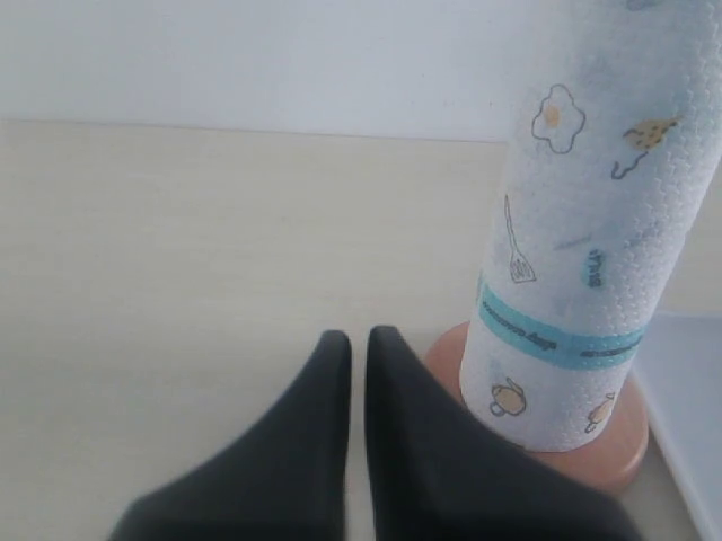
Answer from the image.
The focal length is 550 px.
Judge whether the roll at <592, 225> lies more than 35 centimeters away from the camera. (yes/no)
no
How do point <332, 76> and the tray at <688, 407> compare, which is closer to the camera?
tray at <688, 407>
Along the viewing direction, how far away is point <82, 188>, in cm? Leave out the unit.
55.3
